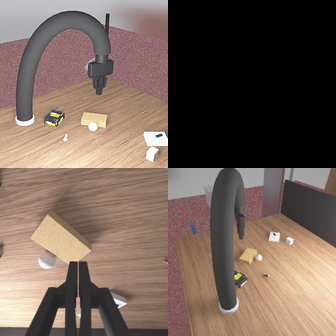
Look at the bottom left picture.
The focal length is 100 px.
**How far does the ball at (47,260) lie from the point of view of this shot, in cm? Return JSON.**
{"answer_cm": 23.7}

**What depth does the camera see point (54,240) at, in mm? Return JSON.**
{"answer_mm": 214}

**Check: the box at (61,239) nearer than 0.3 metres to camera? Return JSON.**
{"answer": true}

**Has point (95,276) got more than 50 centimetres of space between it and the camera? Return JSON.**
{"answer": false}

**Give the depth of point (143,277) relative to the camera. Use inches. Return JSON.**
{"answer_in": 12.8}

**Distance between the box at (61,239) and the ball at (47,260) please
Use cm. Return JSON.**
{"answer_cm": 6.5}

